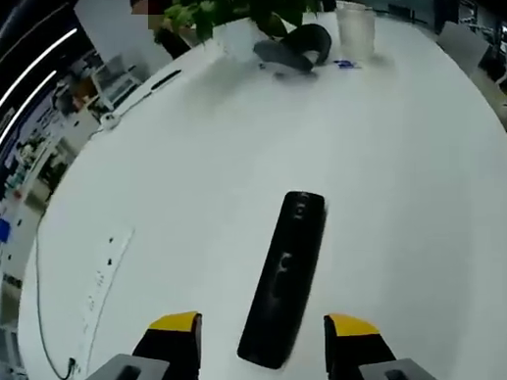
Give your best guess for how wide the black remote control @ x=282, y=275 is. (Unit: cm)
The width of the black remote control @ x=282, y=275 is 4.1 cm.
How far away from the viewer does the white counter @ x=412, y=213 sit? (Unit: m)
From the viewpoint of this photo, the white counter @ x=412, y=213 is 0.165 m away.
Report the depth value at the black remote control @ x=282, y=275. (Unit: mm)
In camera coordinates, the black remote control @ x=282, y=275 has a depth of 158 mm.
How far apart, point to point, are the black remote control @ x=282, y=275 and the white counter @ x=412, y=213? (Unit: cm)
The vector from the black remote control @ x=282, y=275 to the white counter @ x=412, y=213 has a length of 13.8 cm.
